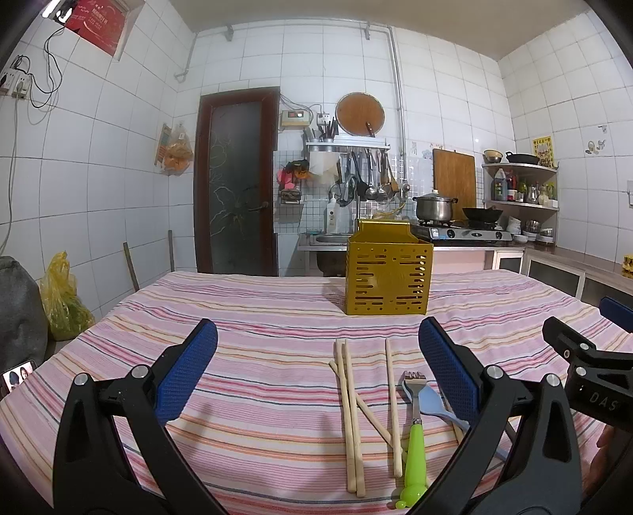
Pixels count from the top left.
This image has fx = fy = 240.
Is the door at <237, 182> in excess of 3000 millimetres from the lens? Format: JSON
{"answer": false}

What's the range from the camera to the green-handled fork at <413, 427>? Give it in millimetres. Format: JSON
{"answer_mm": 162}

Would you say the yellow slotted utensil holder at <387, 275> sits under 200 millimetres away from the camera? Format: JSON
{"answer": false}

Along the viewing direction, how far away is the pink striped cloth at <256, 316>? Give it in millimetres. Format: JSON
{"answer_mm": 400}

depth of the light blue spoon at <436, 406>
Give it in millimetres. Format: JSON
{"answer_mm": 185}

What's the z-distance of the spot at <195, 186> from the camera? Give it in millimetres. Format: JSON
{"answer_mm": 1670}

Depth to the spot at <166, 197>, please. Give it in millimetres. Format: JSON
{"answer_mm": 1639}

